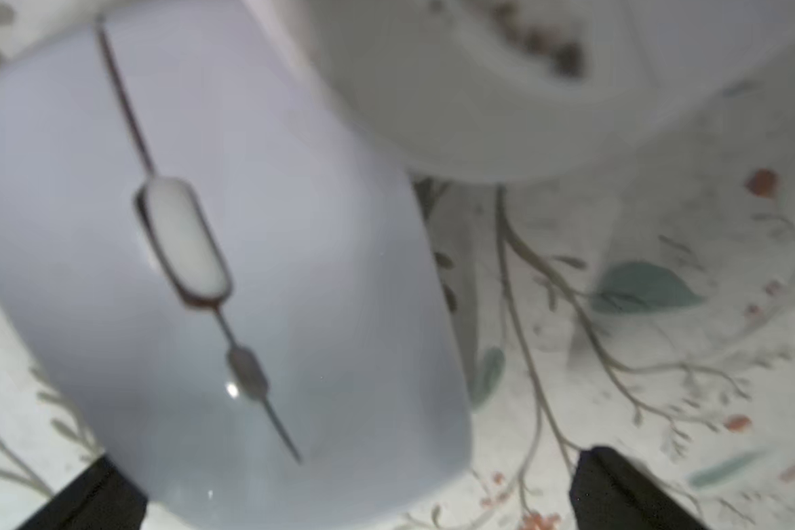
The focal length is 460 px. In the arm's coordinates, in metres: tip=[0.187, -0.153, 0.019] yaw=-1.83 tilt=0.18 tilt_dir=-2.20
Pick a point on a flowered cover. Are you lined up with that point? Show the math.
Flowered cover: at (759, 300)
Spot straight below the gripper: (344, 420)
Error right in the image ≈ 0.101 m
Error up in the image ≈ 0.018 m
Image right, in the arm's axes = (cos(yaw), sin(yaw)) = (cos(-1.83), sin(-1.83)) = (-0.256, -0.967)
Image up, in the arm's axes = (-sin(yaw), cos(yaw)) = (0.967, -0.256)
Move = error right · image right + error up · image up = 0.101 · (-0.256, -0.967) + 0.018 · (0.967, -0.256) = (-0.008, -0.102) m
New position = tip + move = (0.187, -0.153) + (-0.008, -0.102) = (0.179, -0.255) m
Distance to move = √((-0.008)² + (-0.102)²) = 0.102 m
Lined up (within 0.02 m)? 0.102 ≥ 0.02, so no
